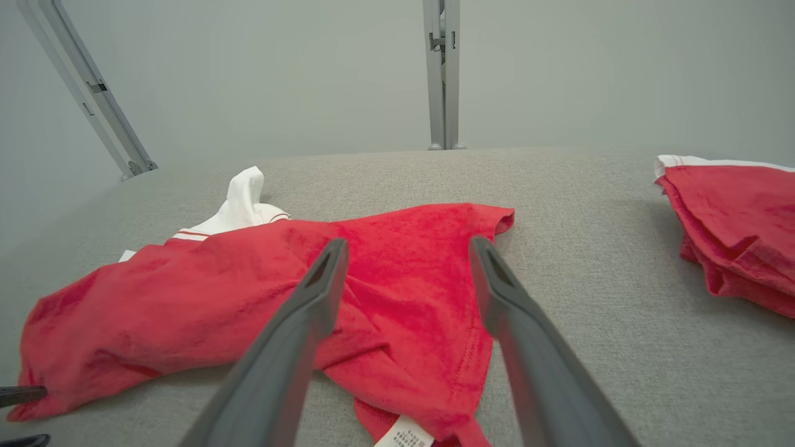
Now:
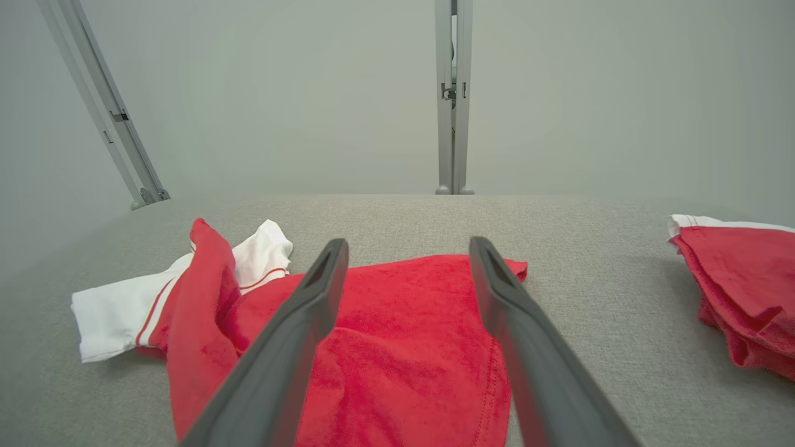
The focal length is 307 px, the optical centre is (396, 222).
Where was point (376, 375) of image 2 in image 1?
[368, 317]
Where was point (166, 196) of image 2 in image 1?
[154, 167]
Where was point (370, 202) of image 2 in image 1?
[359, 159]
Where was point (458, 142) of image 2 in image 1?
[449, 97]
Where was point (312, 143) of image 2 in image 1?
[298, 105]
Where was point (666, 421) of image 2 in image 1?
[642, 347]
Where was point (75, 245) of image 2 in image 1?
[67, 217]
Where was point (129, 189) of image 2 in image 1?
[115, 161]
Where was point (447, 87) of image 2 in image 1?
[435, 37]
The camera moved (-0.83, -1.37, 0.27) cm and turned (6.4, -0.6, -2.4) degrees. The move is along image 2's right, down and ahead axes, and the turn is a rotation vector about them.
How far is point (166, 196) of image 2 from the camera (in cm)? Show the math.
In image 1: (154, 167)
Lens distortion: small
Without the rotation = (154, 167) rotated by (-6.4, 0.6, 2.4) degrees = (165, 192)
Shift in y = 192 - 196 = -4 px, too small to triangulate
Depth by eye ≈ 106.5 cm
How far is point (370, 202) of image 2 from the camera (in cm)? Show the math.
In image 1: (359, 159)
Lens distortion: small
Without the rotation = (359, 159) rotated by (-6.4, 0.6, 2.4) degrees = (365, 193)
Shift in y = 193 - 202 = -9 px, too small to triangulate
Depth by eye ≈ 48.5 cm
